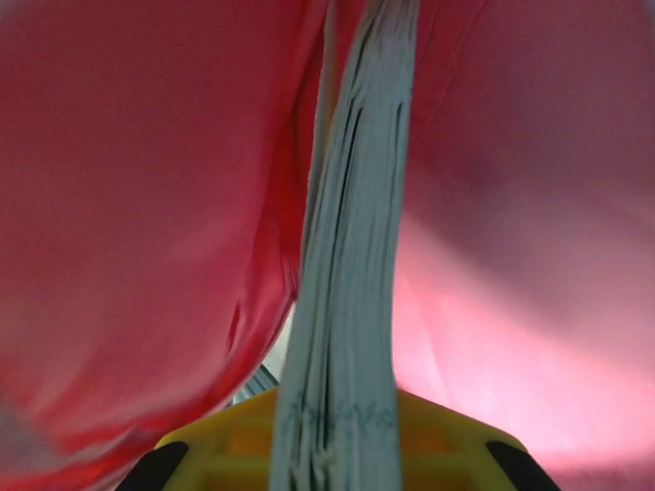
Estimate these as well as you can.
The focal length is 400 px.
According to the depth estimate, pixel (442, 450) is 6.6 cm from the camera.
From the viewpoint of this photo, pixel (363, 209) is 5.0 cm away.
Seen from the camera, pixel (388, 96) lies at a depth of 5.4 cm.
